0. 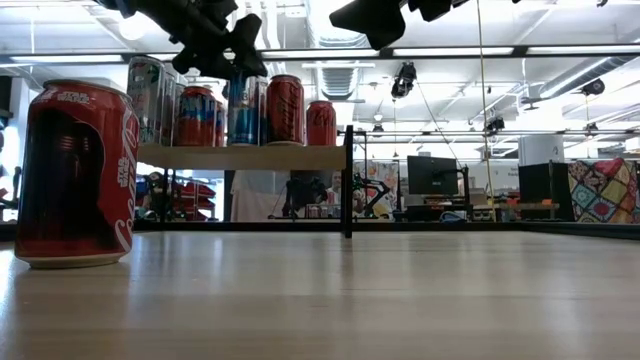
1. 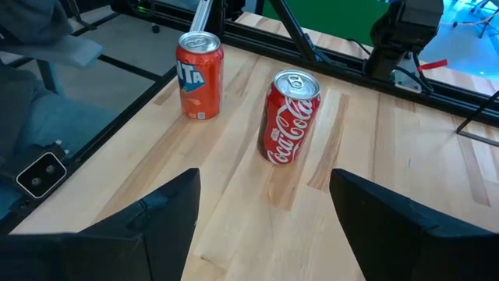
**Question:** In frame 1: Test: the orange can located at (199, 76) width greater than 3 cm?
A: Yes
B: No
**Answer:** A

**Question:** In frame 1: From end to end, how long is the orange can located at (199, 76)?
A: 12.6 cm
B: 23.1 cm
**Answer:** A

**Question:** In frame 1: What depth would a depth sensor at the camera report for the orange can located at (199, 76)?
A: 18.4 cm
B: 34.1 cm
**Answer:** B

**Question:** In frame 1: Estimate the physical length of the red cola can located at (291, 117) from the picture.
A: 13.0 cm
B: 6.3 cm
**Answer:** A

